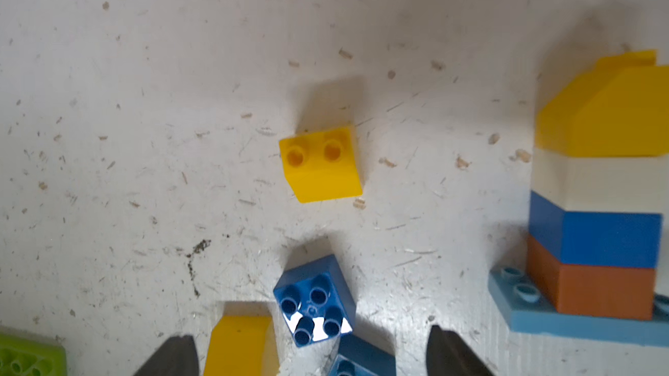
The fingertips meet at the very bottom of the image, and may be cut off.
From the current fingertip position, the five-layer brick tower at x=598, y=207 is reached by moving 10.8cm right, 1.7cm up and 4.5cm forward.
